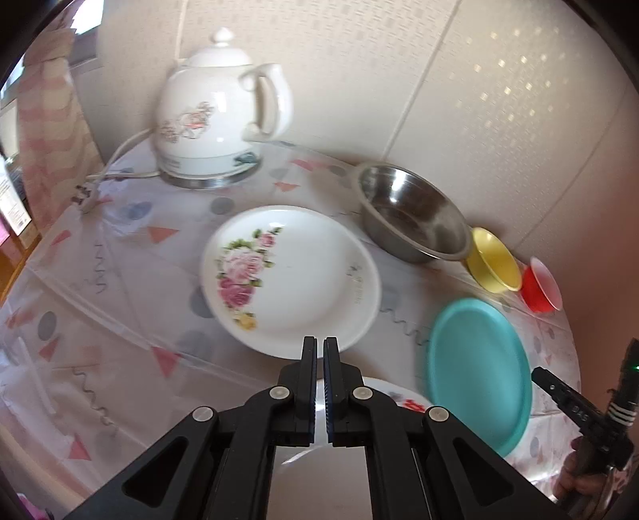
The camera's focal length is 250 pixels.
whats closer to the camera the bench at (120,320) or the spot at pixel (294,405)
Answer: spot at pixel (294,405)
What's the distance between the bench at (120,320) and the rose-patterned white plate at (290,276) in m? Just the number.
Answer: 0.162
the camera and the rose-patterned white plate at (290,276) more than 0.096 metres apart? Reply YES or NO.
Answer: YES
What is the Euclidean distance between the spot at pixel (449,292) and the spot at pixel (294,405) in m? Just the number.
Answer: 0.266
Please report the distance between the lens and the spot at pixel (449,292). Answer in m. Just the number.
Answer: 0.277
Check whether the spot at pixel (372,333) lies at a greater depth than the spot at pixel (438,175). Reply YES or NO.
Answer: NO
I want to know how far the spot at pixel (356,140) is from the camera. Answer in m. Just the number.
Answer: 0.352
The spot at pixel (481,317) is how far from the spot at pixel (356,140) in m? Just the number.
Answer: 0.326
